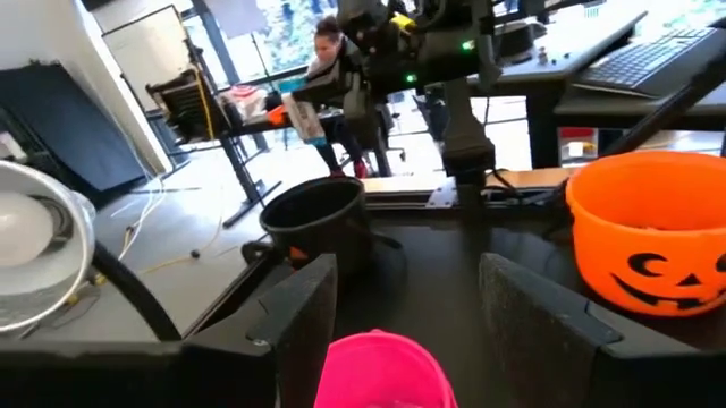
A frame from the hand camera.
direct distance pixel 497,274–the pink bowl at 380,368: 0.28 metres
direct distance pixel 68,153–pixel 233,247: 2.88 metres
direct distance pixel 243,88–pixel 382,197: 2.16 metres
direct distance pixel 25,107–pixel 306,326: 5.25 metres
